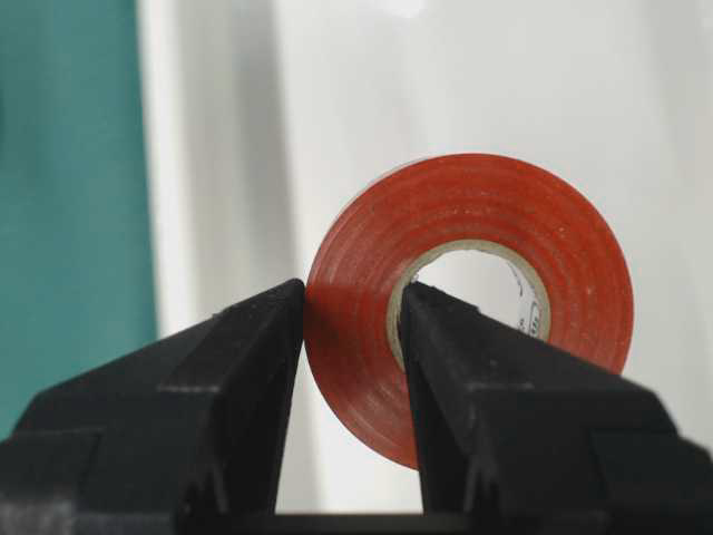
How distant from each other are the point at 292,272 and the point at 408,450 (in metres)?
0.099

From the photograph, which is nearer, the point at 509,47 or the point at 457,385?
the point at 457,385

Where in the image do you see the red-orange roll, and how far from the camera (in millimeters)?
(479, 222), 150 millimeters

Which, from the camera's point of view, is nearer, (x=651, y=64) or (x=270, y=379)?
(x=270, y=379)

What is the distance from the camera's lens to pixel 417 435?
0.138 m

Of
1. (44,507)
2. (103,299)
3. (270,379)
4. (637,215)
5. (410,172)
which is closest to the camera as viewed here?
(44,507)

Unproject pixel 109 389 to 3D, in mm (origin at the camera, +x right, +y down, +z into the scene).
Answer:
(-30, 14, 89)

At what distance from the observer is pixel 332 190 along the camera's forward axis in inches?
9.56

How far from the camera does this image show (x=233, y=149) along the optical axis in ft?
0.764

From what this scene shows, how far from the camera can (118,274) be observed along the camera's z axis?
0.760 ft

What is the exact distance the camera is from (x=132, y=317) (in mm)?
231

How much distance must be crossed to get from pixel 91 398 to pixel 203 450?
0.015 metres

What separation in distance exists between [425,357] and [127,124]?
0.155 m

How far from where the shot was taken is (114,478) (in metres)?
0.079

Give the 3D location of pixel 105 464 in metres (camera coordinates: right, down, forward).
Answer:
(-0.027, 0.020, 0.079)

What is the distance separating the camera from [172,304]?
19.2 cm

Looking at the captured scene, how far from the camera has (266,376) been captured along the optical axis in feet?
0.408
